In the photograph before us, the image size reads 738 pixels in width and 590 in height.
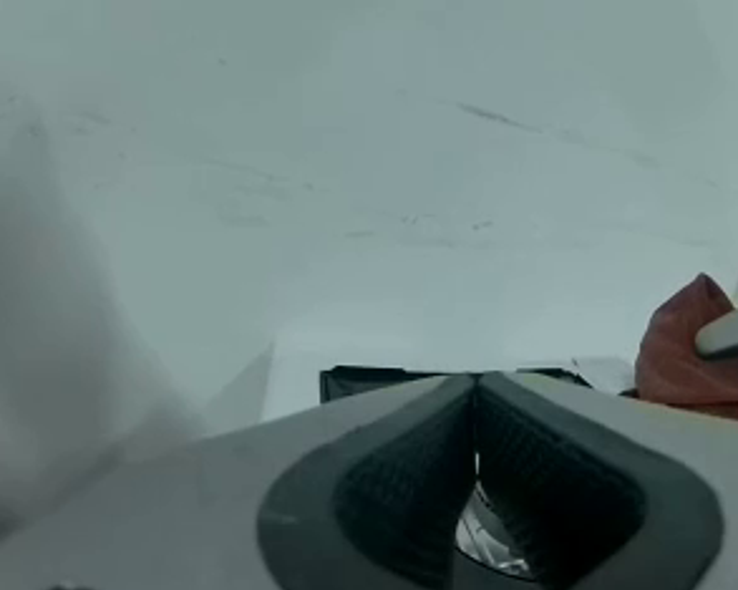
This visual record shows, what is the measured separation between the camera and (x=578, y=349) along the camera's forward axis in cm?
53.9

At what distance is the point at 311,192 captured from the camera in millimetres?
413

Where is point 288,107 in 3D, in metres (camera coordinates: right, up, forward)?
(-0.093, 0.192, 0.375)

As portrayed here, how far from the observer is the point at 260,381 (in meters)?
0.496

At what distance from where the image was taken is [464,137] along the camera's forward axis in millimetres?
401

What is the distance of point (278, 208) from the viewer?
0.416 m

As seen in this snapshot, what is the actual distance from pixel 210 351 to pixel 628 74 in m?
0.659

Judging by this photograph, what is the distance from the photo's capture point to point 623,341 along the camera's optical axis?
1.807ft

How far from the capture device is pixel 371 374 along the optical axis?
29.6 cm

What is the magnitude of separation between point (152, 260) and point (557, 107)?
20.43 inches

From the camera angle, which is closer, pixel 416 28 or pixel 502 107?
pixel 416 28

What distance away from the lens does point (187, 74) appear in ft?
1.163

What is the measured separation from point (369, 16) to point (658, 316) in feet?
1.383

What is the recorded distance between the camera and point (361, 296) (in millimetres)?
464

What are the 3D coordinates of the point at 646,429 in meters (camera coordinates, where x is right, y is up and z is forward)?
(0.053, -0.031, 0.065)

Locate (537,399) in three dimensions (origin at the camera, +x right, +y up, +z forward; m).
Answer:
(0.038, -0.026, 0.086)

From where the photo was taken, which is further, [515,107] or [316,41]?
[515,107]

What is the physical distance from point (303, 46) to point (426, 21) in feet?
0.460

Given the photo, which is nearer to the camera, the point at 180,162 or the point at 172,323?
the point at 180,162

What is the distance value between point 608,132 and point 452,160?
0.234 meters

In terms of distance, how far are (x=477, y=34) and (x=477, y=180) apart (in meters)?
0.177
